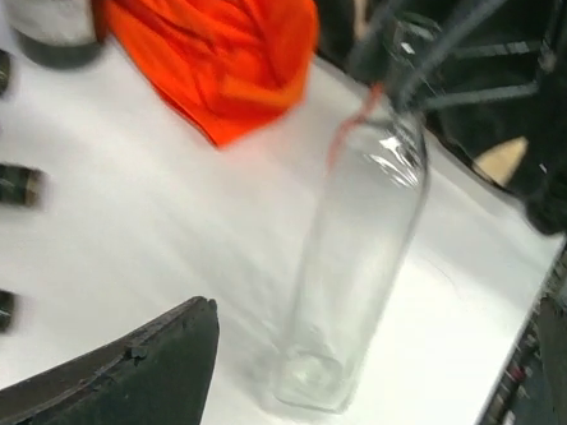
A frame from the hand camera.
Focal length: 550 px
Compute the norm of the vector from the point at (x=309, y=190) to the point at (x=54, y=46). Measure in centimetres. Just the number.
23.8

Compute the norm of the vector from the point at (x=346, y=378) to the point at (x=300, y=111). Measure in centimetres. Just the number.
27.1

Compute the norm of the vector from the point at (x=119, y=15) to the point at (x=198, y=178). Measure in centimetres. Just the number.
17.5

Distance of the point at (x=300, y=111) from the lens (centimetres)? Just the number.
54.9

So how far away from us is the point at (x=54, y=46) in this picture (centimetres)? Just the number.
49.5

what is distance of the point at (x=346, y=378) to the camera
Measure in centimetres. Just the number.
39.0

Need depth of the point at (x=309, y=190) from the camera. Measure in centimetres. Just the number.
50.3

